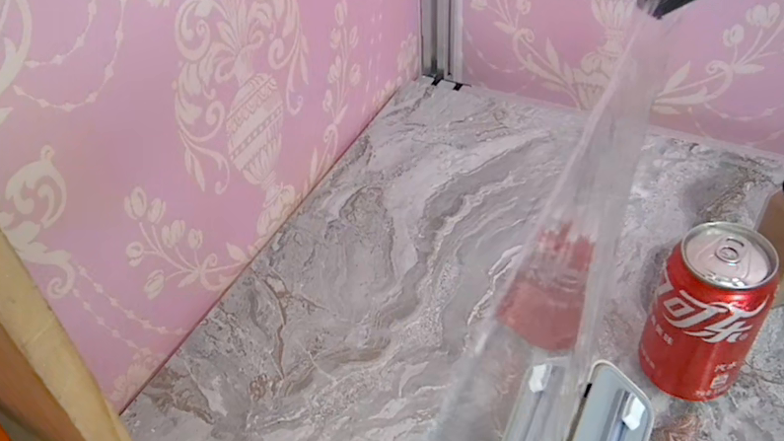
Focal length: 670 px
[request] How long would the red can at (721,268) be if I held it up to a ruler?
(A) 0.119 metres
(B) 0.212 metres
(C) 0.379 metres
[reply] (A)
